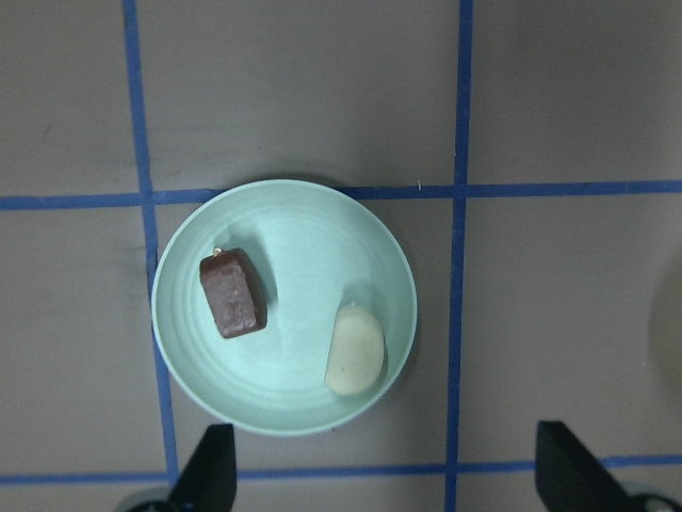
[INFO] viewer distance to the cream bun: 36.3cm
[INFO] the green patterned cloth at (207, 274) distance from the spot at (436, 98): no green patterned cloth in this image
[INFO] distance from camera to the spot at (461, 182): 38.0cm
